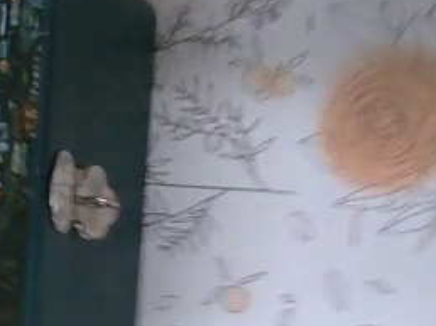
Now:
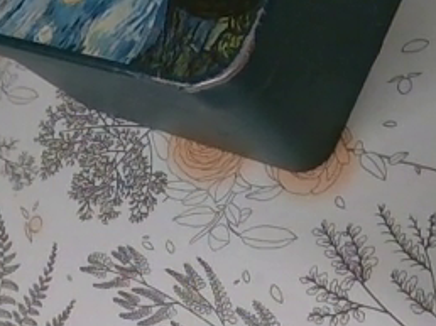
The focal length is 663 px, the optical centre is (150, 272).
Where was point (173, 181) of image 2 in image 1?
out of view
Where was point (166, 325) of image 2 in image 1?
out of view
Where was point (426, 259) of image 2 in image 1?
out of view
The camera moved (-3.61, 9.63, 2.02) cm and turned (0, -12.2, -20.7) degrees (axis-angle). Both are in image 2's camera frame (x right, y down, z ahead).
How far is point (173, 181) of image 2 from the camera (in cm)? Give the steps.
Match in image 1: out of view, so can't triangulate
Depth ≈ 25.8 cm
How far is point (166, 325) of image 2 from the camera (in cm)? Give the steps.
Match in image 1: out of view, so can't triangulate
Depth ≈ 24.6 cm
